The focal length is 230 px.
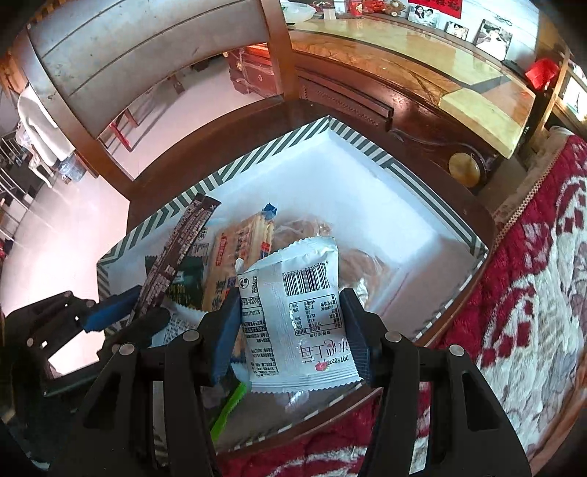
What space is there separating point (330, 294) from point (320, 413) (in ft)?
0.36

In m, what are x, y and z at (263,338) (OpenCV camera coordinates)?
(-0.014, 0.050, 0.108)

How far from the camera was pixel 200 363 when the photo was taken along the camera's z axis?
0.215 ft

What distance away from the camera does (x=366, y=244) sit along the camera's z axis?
0.19 meters

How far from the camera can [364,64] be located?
37.0 cm

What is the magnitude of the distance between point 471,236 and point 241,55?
122.1 centimetres

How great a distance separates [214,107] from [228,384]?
1465 mm

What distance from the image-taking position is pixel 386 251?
0.18 metres

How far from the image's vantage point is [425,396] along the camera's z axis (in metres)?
0.13

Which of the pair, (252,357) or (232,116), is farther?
(232,116)

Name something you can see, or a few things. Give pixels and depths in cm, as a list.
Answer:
- white snack packet (296, 311): 10.7 cm

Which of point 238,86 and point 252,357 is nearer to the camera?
point 252,357

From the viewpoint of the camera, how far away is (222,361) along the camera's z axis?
75 millimetres

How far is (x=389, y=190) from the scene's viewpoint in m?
0.21

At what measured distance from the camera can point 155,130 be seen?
118.5 centimetres

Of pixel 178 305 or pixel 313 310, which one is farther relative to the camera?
pixel 178 305

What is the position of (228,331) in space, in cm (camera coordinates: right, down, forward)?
(-2.6, 3.8, 8.7)

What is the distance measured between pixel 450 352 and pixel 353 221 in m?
0.15
